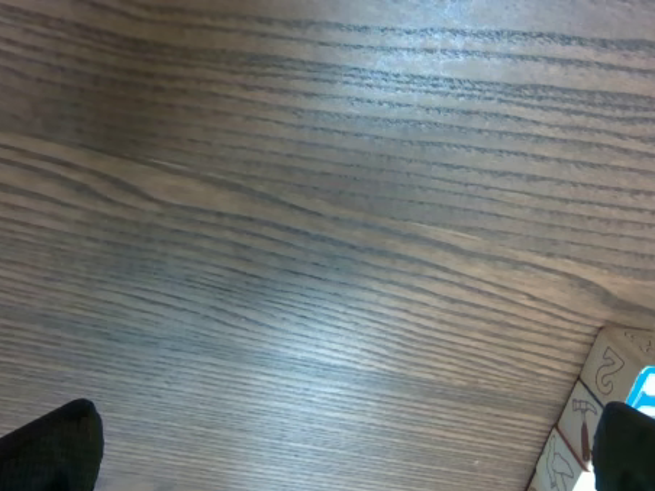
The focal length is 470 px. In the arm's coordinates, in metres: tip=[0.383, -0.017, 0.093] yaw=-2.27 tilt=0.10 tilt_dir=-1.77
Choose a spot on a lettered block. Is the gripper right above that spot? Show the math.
Lettered block: pixel (639, 374)
Going straight down, the gripper lands at: (317, 245)
Error right in the image ≈ 0.131 m
Error up in the image ≈ -0.048 m
Image right, in the arm's axes = (cos(yaw), sin(yaw)) = (cos(-2.27), sin(-2.27)) = (-0.644, -0.765)
Image up, in the arm's axes = (-sin(yaw), cos(yaw)) = (0.765, -0.644)
Move = error right × image right + error up × image up = 0.131 × (-0.644, -0.765) + (-0.048) × (0.765, -0.644) = (-0.121, -0.069) m
New position = tip + move = (0.383, -0.017) + (-0.121, -0.069) = (0.262, -0.086) m
Distance to move = √((-0.121)² + (-0.069)²) = 0.139 m
Lined up (within 0.02 m)? 0.139 ≥ 0.02, so no
